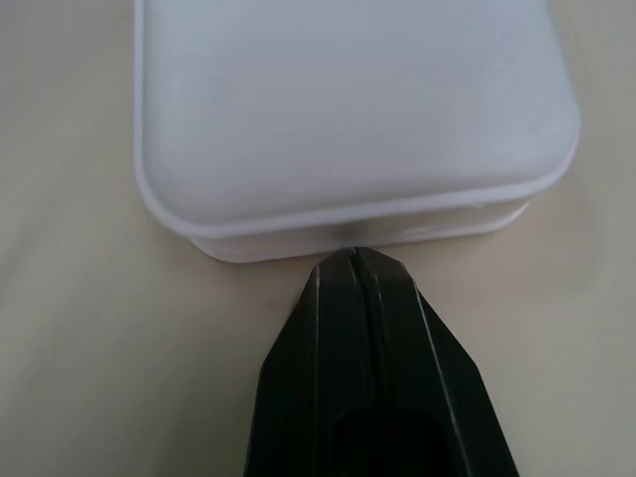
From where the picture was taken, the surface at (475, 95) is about 3.3 inches away.
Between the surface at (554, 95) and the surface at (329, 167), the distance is 1.9 inches.
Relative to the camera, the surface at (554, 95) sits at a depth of 3.3 inches.
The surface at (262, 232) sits 3.2 inches from the camera.
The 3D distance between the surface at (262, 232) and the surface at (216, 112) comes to 1.0 inches.
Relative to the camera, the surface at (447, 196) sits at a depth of 3.1 inches.
